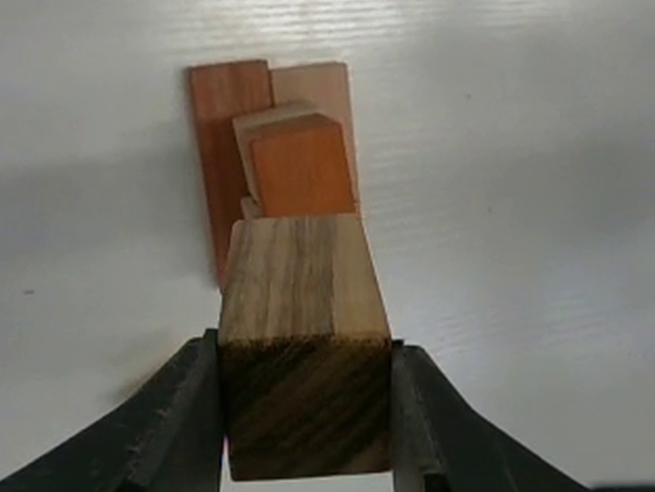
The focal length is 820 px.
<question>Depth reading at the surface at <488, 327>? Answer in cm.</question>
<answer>Approx. 36.9 cm</answer>
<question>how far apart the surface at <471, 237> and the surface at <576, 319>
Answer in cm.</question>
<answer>Approx. 6.8 cm</answer>
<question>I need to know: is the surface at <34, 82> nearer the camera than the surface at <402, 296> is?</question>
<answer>Yes</answer>
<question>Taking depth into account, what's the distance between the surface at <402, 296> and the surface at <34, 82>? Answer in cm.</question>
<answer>Approx. 17.1 cm</answer>
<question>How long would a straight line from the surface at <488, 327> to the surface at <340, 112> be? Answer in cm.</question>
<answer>Approx. 12.3 cm</answer>
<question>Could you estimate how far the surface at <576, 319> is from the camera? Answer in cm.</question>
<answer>Approx. 37.8 cm</answer>
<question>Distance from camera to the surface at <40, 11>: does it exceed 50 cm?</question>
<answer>No</answer>
